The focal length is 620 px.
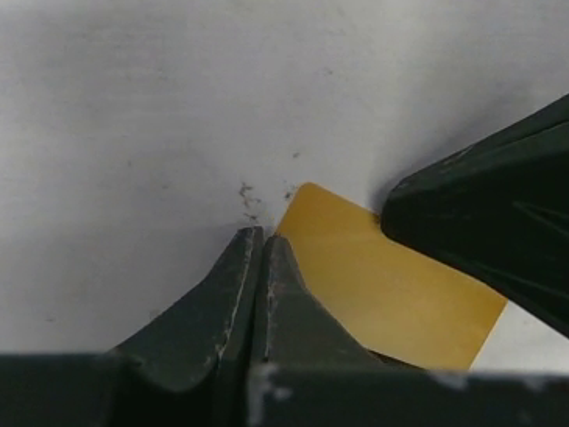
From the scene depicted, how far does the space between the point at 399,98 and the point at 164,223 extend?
0.218 ft

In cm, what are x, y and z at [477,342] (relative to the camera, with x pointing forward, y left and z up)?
(19.4, -6.1, -4.0)

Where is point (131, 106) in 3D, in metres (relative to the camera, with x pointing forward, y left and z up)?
(0.131, 0.033, 0.023)

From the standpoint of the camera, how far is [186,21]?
5.08 inches

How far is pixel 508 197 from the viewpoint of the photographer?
0.130 metres

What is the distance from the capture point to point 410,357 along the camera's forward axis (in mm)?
186

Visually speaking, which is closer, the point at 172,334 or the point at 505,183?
the point at 172,334

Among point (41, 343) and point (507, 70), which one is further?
point (507, 70)

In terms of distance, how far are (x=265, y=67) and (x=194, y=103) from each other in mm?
19

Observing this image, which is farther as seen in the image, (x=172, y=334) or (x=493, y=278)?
(x=493, y=278)

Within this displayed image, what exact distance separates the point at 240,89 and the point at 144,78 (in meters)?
0.022

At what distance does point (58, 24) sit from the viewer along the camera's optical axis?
12.0 centimetres

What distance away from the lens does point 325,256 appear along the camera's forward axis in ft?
0.531

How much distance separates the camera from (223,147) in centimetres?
14.2

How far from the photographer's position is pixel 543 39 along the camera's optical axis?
0.166m

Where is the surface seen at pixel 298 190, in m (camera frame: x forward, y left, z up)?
(0.153, -0.004, 0.006)

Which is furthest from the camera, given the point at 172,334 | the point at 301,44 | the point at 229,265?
the point at 301,44

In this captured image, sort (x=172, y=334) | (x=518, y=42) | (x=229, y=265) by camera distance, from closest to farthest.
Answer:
(x=172, y=334) < (x=229, y=265) < (x=518, y=42)

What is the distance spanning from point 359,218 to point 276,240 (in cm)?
3.4

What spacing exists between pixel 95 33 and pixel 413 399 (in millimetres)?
111

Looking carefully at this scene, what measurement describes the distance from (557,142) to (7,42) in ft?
0.362

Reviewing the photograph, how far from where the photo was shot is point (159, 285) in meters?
0.147

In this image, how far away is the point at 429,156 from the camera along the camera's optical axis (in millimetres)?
164
